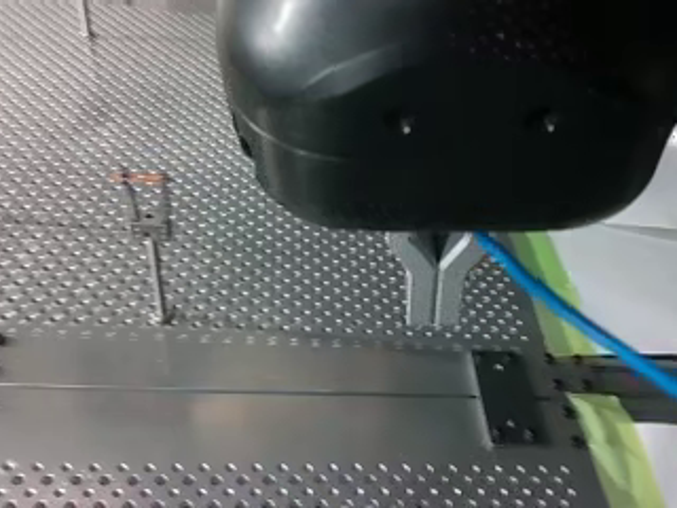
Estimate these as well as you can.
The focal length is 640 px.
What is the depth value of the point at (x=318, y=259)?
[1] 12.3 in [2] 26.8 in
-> 2
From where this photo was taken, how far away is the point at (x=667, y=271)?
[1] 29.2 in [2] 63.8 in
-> 1
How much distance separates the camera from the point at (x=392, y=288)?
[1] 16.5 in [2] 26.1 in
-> 2
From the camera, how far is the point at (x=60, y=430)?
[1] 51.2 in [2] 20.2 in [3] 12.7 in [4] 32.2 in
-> 2
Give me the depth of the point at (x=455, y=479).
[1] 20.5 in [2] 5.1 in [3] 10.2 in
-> 1
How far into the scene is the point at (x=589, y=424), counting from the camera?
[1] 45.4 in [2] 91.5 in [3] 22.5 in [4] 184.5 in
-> 3
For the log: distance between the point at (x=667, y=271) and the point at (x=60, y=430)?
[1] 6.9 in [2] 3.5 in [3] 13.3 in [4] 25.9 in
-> 4
